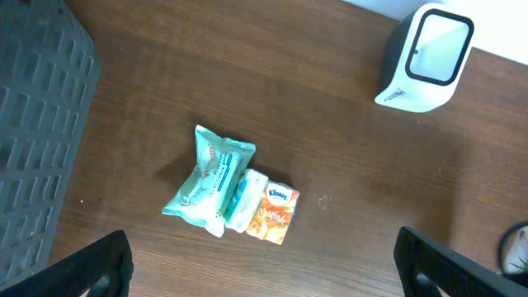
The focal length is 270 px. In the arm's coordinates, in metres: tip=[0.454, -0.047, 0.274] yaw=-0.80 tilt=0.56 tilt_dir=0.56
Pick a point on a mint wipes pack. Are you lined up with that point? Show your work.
Mint wipes pack: pixel (199, 203)
Where the gripper would land: (238, 194)
Offset right in the picture ≈ -0.047 m
Offset up in the picture ≈ -0.010 m
Picture right, in the arm's axes = (cos(yaw), sin(yaw)) = (cos(-0.80), sin(-0.80)) = (0.697, -0.717)
Picture up, in the arm's axes = (-sin(yaw), cos(yaw)) = (0.717, 0.697)
Move = offset right × picture right + offset up × picture up = -0.047 × (0.697, -0.717) + (-0.010) × (0.717, 0.697) = (-0.040, 0.027) m
Target = tip + move = (0.454, -0.047) + (-0.040, 0.027) = (0.414, -0.020) m
Distance to move = √((-0.040)² + 0.027²) = 0.048 m
Lined up (within 0.02 m)? 0.048 ≥ 0.02, so no
